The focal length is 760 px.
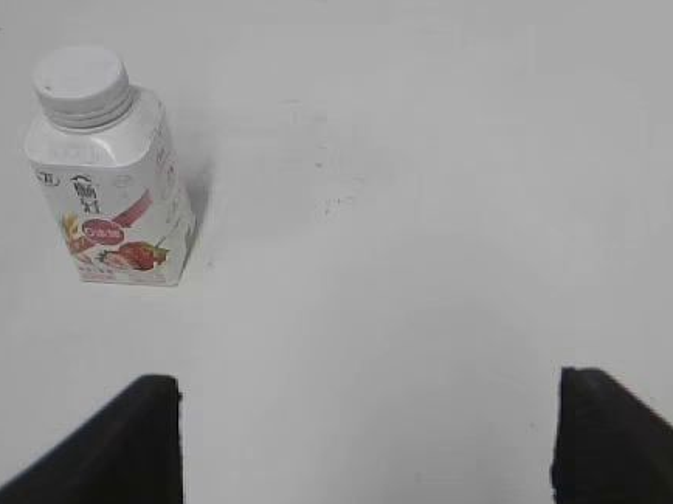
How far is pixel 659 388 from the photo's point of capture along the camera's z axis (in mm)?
376

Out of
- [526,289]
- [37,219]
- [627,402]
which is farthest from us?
[37,219]

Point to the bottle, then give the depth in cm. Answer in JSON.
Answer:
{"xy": [109, 193], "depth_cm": 36.4}

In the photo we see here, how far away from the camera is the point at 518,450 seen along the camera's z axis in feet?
1.174

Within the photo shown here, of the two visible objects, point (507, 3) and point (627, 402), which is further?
point (507, 3)

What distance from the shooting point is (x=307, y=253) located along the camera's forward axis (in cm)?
43.6

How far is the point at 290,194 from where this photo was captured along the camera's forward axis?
18.25 inches

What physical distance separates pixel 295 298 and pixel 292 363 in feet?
0.133

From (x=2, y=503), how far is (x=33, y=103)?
1.576 ft

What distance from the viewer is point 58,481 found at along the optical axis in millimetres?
87

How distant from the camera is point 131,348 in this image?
0.400 metres

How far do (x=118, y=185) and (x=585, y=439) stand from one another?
29.6 cm

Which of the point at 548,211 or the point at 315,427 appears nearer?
the point at 315,427

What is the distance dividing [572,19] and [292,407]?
370mm

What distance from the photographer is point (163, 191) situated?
0.383 m

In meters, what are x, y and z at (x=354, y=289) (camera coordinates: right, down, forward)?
(0.010, 0.021, 0.419)

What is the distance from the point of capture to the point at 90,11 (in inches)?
22.78

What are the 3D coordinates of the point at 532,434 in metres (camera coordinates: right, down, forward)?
(0.095, 0.089, 0.363)
